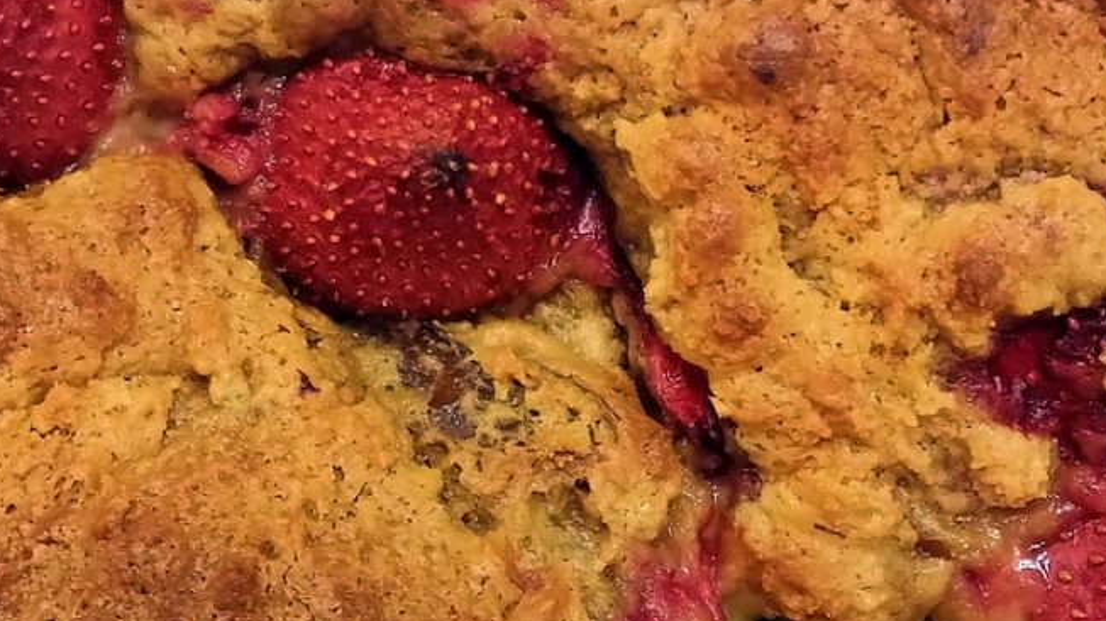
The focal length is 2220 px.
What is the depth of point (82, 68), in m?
0.25
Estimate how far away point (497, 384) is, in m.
0.25
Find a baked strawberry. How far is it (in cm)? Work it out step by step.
Position in the image: (390, 186)
Endpoints: (182, 139), (571, 225)
Size in pixels = √((571 − 182)² + (225 − 139)²) = 398 px
Actual size ≈ 4.4 cm
Depth = focal length × actual size / size in pixels = 2220 × 4.4 / 398 = 24.5 cm
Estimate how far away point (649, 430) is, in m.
0.25
